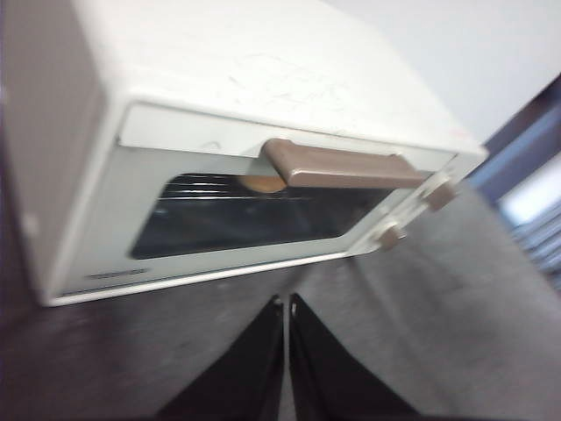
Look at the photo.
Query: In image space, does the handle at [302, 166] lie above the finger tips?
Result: yes
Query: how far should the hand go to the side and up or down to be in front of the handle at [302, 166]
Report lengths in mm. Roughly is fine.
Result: 8 right; 21 up
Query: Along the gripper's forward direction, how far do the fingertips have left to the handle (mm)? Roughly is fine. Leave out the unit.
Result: 89
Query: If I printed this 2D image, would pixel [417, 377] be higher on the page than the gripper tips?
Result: no
